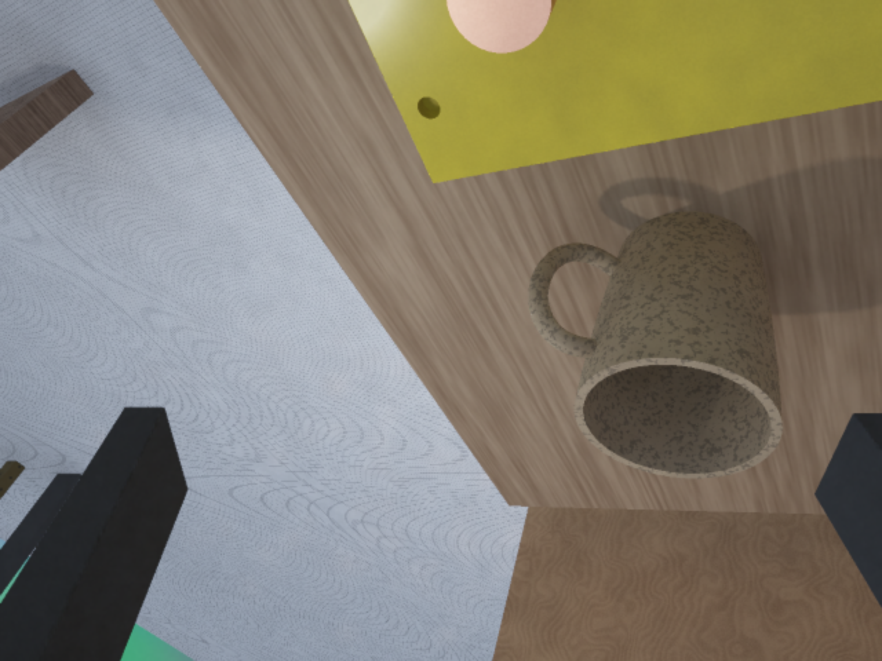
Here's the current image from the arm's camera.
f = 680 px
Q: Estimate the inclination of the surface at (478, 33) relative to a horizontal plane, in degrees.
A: 0°
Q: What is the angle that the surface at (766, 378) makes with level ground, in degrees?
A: 89°
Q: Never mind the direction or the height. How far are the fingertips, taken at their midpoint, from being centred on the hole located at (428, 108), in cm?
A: 10 centimetres
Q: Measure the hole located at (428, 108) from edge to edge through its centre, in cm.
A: 1 centimetre
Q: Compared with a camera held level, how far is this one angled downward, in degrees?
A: 39°
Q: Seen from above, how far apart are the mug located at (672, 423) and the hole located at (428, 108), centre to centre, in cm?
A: 17 centimetres
